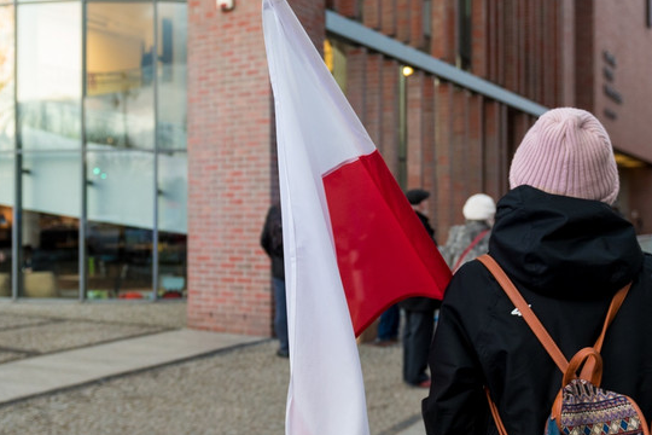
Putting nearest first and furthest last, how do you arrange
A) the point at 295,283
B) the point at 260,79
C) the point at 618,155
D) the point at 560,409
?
the point at 560,409
the point at 295,283
the point at 260,79
the point at 618,155

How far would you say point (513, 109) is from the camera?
58.1 ft

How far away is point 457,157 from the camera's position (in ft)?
47.4

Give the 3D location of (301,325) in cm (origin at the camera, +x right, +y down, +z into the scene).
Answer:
(-7, 30, 218)

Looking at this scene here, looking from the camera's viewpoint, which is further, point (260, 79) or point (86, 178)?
point (86, 178)

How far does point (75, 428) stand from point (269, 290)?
3.94 metres

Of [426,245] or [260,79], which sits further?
[260,79]

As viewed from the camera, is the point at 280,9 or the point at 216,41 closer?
the point at 280,9

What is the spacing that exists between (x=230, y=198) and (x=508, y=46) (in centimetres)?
1004

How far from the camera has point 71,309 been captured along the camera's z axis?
39.4ft

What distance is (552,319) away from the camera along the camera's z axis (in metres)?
1.80

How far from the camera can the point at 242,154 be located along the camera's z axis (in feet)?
31.2

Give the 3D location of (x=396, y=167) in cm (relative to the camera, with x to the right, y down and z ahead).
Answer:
(110, -78, 1205)

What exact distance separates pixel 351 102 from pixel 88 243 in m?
5.16

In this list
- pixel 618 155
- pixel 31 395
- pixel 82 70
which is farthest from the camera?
pixel 618 155

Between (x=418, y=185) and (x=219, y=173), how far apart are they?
4036 mm

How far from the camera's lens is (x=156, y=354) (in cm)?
836

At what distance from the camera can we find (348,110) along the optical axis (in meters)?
2.58

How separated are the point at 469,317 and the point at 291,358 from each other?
57 centimetres

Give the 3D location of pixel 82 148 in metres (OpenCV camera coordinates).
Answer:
(-3.93, -1.13, 12.63)

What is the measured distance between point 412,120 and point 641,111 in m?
22.5

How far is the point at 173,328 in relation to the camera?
400 inches

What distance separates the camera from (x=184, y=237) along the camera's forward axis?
12797mm
